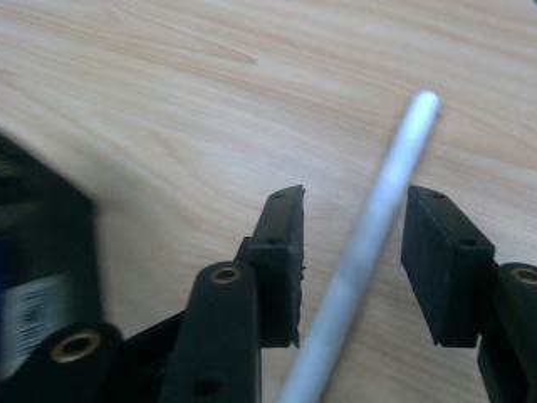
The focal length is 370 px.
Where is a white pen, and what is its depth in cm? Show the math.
Location: (366, 244)
Opposite edges: (349, 244), (378, 256)
Apparent size = sqrt((378 - 349)**2 + (256 - 244)**2) = 31 px
Physical size ~ 1.2 cm
Depth = focal length * physical size / apparent size = 370 * 1.2 / 31 = 14.3 cm
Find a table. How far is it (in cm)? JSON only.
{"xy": [133, 101], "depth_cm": 18.6}
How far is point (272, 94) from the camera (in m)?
0.180
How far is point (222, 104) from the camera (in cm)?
18.0
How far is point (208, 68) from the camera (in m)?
0.190
